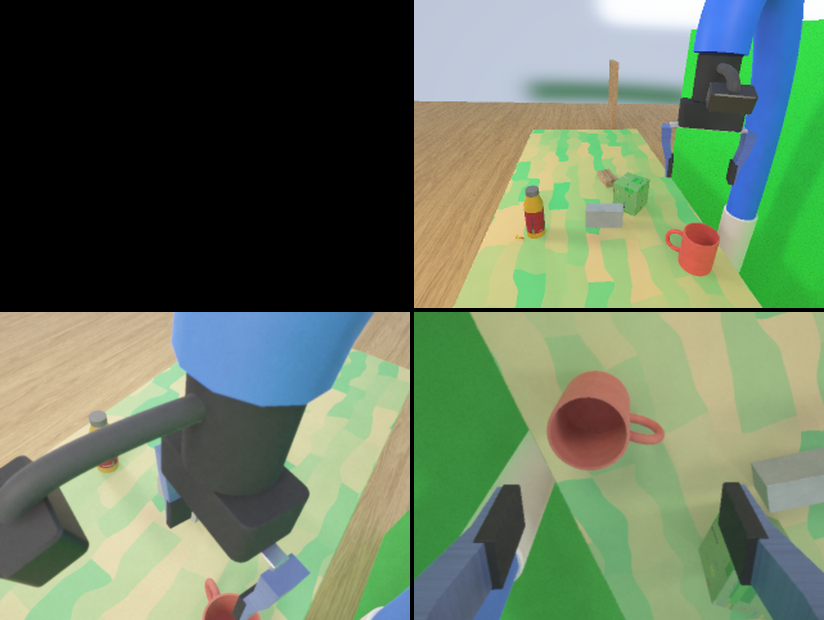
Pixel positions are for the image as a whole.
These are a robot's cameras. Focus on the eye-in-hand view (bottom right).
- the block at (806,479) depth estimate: 0.375 metres
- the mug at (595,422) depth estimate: 0.403 metres
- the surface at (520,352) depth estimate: 0.371 metres
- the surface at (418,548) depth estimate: 0.543 metres
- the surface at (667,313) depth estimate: 0.347 metres
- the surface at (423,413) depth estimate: 0.618 metres
